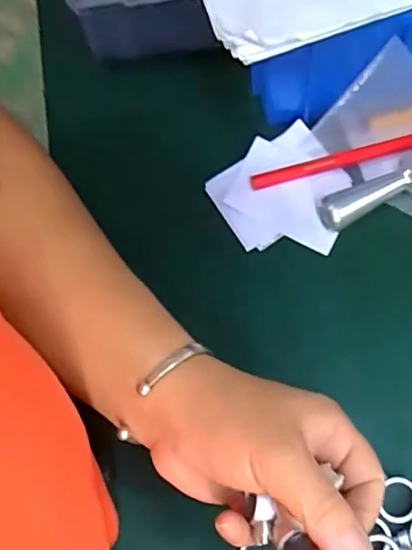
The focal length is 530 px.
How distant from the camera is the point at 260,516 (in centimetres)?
21.9

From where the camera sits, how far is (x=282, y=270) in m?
0.341

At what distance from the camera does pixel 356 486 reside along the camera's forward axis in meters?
0.218

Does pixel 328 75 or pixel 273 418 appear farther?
pixel 328 75

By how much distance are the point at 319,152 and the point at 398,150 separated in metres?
0.053

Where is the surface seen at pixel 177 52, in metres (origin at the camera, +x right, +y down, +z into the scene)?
(-0.015, -0.142, 0.398)

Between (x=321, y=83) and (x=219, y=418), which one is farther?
(x=321, y=83)

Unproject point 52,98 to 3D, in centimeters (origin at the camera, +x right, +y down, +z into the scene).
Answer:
(-10.1, -11.5, 42.0)

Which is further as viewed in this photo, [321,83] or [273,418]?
[321,83]

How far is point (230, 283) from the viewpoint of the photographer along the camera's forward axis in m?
0.351

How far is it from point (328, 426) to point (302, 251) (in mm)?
145

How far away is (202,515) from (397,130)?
0.273 metres

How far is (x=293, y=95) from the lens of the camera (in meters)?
0.364

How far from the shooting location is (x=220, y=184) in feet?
1.192

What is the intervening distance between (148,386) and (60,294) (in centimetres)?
6.2

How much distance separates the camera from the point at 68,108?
1.388 feet

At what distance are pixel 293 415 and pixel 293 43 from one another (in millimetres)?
186

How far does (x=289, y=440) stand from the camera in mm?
201

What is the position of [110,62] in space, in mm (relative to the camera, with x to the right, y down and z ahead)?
(-59, -135, 405)

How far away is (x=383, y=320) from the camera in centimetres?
31.8

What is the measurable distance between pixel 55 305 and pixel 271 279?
139 millimetres
